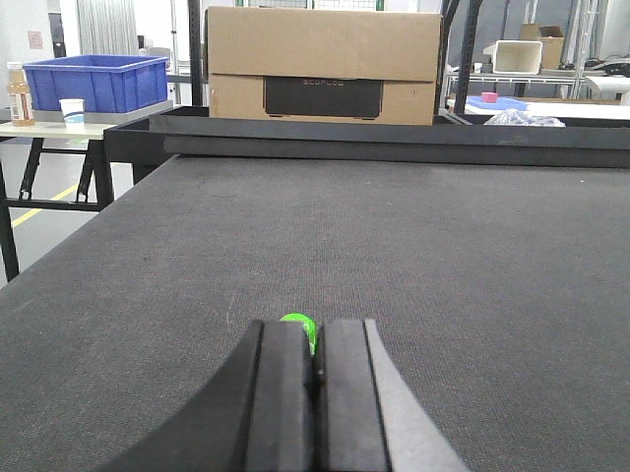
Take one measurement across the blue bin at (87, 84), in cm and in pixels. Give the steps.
Physical span ≈ 44.2 cm
Opposite edges: (29, 84), (166, 84)
Span in the image = 166 − 29 = 137 px
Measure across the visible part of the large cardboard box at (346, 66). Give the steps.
Physical span ≈ 44.9 cm
Opposite edges: (206, 61), (435, 70)
Span in the image = √((435 − 206)² + (70 − 61)²) = 229 px
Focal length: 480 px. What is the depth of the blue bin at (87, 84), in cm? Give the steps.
Distance = focal length × physical span / span in the image = 480 × 44.2 / 137 = 154.9 cm
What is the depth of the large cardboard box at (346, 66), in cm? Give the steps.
Distance = focal length × physical span / span in the image = 480 × 44.9 / 229 = 94.1 cm
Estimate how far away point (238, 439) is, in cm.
7.4
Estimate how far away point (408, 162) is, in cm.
97.6
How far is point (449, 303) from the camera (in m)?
0.457
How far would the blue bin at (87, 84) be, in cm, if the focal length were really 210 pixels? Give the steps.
Distance = focal length × physical span / span in the image = 210 × 44.2 / 137 = 67.8 cm
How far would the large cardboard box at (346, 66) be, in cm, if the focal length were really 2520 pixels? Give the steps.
Distance = focal length × physical span / span in the image = 2520 × 44.9 / 229 = 494.1 cm
